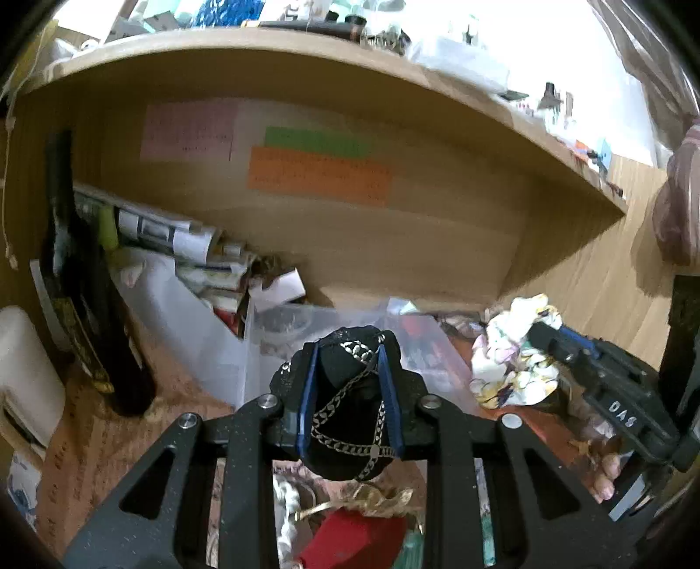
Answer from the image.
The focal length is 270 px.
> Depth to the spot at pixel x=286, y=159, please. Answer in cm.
It's roughly 33.5 cm from the lens.
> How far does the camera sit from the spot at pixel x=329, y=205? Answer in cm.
The camera is 38.2 cm from the spot at pixel x=329, y=205.
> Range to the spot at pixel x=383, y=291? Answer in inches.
Somewhere near 18.7 in.
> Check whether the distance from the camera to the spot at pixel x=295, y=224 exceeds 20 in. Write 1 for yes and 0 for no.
0
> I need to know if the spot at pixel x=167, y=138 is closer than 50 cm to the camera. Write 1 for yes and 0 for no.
1
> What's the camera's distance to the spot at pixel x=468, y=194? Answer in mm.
Somewhere near 413 mm.
